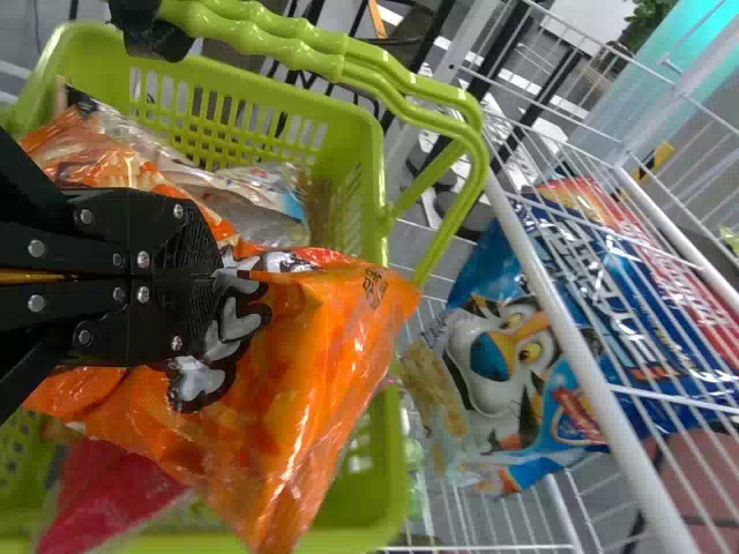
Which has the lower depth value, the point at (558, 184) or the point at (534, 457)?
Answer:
point at (534, 457)
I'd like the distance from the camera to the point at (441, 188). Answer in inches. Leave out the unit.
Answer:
98.2
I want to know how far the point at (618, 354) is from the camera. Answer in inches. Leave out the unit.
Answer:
14.7
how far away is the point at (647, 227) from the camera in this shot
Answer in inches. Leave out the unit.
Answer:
18.9
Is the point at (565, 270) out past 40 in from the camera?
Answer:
no
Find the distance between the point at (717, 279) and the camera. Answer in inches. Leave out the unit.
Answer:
16.3
